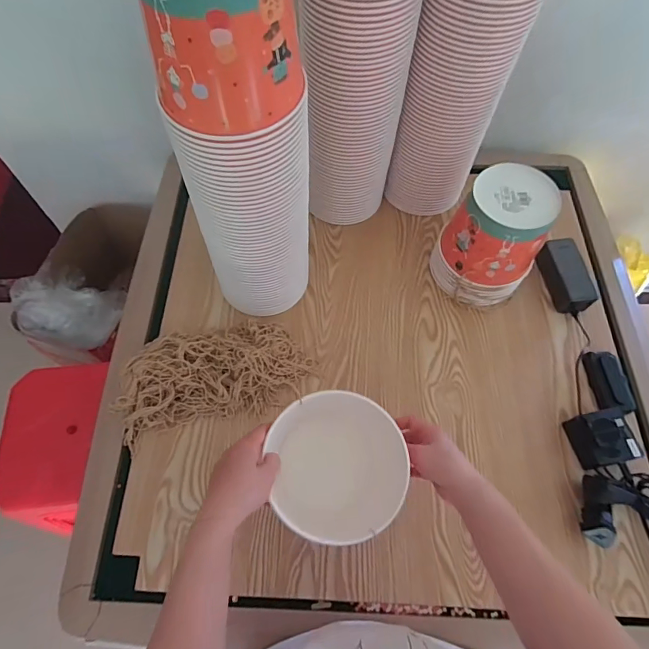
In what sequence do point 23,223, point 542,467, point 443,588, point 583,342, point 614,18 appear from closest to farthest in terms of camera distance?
point 443,588
point 542,467
point 583,342
point 614,18
point 23,223

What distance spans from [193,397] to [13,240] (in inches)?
68.21

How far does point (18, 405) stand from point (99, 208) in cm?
59.4

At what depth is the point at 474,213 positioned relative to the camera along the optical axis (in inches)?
26.37

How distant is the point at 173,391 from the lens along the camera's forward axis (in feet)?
2.207

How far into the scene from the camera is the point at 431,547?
623 mm

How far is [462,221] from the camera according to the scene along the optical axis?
2.326 feet

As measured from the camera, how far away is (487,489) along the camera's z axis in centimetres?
46.2

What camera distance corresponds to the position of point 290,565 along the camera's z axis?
23.83 inches

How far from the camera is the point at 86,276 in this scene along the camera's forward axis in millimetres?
1176

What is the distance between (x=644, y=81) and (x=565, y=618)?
1508 mm

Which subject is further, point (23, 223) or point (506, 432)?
point (23, 223)

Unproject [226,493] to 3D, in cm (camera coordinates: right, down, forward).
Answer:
(-9.9, 16.7, 42.4)

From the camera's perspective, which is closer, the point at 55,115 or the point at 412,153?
the point at 412,153

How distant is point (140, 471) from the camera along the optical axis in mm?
656

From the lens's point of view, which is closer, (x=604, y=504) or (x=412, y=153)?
(x=604, y=504)

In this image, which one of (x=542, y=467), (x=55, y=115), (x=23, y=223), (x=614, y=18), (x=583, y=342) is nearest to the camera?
(x=542, y=467)

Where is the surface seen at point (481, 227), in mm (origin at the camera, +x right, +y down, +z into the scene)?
(234, -145, 665)

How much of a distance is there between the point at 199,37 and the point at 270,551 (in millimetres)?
619

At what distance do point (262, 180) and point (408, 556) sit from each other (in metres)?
0.545

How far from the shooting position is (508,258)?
69.3 cm

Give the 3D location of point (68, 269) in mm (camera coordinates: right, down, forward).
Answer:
(-663, -142, 1094)

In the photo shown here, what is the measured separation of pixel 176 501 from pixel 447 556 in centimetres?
40.1
